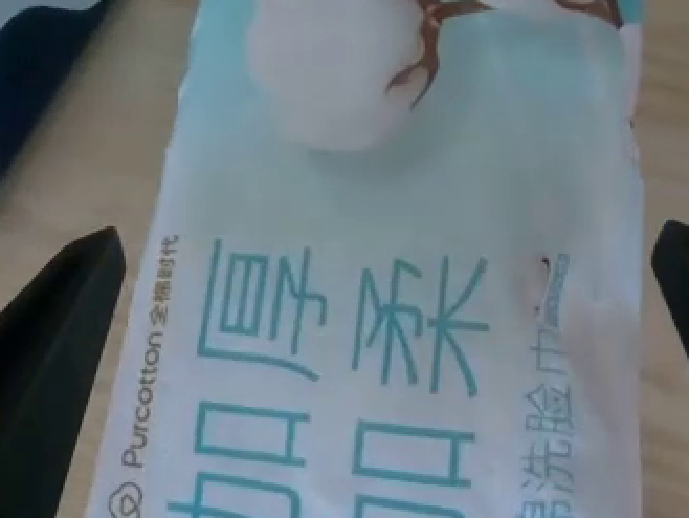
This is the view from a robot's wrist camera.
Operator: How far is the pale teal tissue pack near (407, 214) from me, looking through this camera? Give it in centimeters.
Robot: That's 13.5 centimeters.
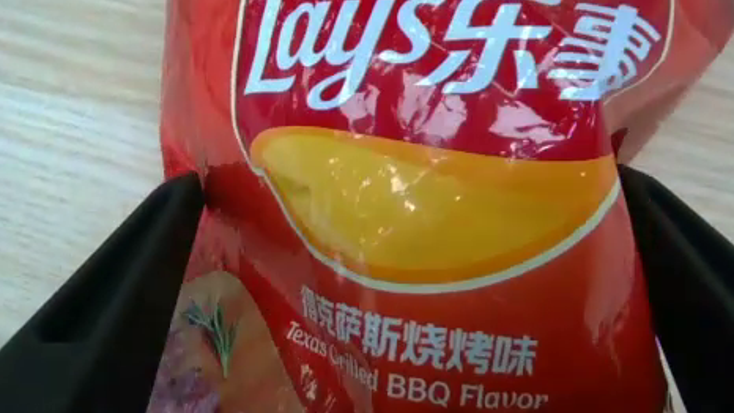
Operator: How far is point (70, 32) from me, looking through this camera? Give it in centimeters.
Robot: That's 18.3 centimeters.
